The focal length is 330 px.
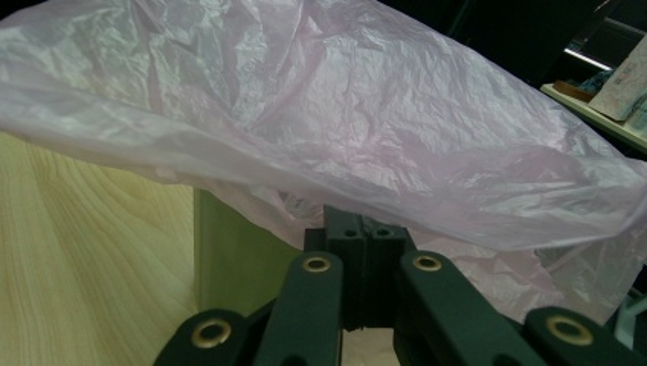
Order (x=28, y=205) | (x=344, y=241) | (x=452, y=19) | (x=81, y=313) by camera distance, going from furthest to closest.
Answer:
(x=452, y=19)
(x=28, y=205)
(x=81, y=313)
(x=344, y=241)

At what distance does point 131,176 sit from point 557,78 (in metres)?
1.706

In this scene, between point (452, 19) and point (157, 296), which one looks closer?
point (157, 296)

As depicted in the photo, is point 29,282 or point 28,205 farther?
point 28,205

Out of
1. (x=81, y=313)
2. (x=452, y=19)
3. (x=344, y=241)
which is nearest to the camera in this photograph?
(x=344, y=241)

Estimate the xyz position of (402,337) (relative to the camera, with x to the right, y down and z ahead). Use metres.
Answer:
(0.017, 0.033, 0.070)

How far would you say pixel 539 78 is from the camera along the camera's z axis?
135.8cm

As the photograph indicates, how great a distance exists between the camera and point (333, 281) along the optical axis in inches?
2.49

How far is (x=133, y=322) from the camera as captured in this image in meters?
0.266

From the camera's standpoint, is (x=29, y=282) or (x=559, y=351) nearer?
(x=559, y=351)

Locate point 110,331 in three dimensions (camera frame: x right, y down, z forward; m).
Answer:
(-0.165, 0.116, 0.256)

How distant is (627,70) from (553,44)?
295mm

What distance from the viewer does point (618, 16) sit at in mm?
1319

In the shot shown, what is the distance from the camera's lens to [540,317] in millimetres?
53

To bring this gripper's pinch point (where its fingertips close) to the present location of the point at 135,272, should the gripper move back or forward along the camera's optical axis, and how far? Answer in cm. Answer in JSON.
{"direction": "forward", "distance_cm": 18.6}

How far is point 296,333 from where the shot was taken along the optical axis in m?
0.051

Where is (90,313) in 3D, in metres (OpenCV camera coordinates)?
(-0.184, 0.104, 0.262)

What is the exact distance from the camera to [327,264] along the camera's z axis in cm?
6.9

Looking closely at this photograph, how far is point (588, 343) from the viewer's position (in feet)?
0.160

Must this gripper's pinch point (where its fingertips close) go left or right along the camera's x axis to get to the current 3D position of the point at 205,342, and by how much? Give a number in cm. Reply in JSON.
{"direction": "left", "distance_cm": 2.7}

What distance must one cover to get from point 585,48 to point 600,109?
41.2 cm

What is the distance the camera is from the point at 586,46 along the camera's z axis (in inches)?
55.13

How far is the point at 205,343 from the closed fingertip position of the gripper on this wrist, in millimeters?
69

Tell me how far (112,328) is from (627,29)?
6.114 feet

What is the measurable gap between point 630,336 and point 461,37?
1604 millimetres

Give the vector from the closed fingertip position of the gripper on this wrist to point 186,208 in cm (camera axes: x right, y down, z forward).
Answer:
(-16.1, 2.2, 25.9)

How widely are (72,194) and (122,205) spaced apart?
1.93 inches
